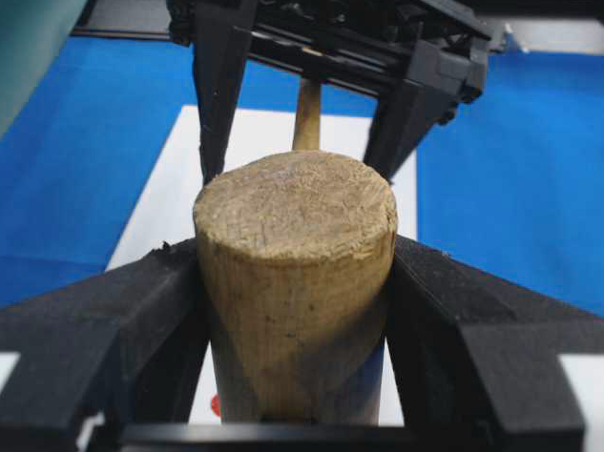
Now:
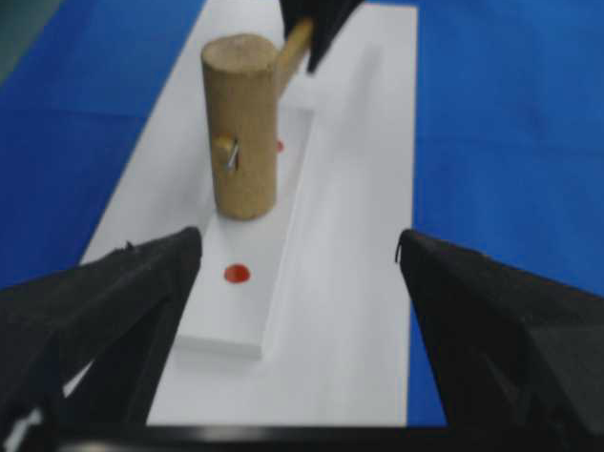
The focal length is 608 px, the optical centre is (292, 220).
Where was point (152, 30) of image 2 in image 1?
[119, 147]
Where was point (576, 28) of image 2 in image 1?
[596, 139]
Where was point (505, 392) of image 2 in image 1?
on the gripper
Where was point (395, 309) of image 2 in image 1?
out of view
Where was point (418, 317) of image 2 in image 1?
on the gripper
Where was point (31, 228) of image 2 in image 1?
out of view
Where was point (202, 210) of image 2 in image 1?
hidden
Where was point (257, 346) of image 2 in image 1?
out of view
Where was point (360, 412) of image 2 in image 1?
out of view
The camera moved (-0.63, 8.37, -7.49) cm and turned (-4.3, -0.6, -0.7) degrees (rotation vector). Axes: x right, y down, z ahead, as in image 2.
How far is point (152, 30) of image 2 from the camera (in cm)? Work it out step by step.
Same point in image 1: (119, 147)
Lens distortion: small
With the camera's turn undone = (119, 147) rotated by (4.3, 0.6, 0.7) degrees = (125, 98)
Disparity in y = 98 - 30 = 68 px
Pixels from centre = 98 - 220 = -122 px
Depth = (focal length * move down - pixels from centre * move ahead) / disparity = (608 * 8.37 - (-122) * (-7.49)) / 68 = (5088.96 - 913.78) / 68 = 4175.18 / 68 = 61.4 cm
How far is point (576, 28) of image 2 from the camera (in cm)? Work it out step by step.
Same point in image 1: (596, 139)
Lens distortion: small
With the camera's turn undone = (596, 139) rotated by (4.3, 0.6, 0.7) degrees = (609, 95)
Disparity in y = 95 - 28 = 67 px
Pixels from centre = 95 - 220 = -125 px
Depth = (focal length * move down - pixels from centre * move ahead) / disparity = (608 * 8.37 - (-125) * (-7.49)) / 67 = (5088.96 - 936.25) / 67 = 4152.71 / 67 = 62.0 cm
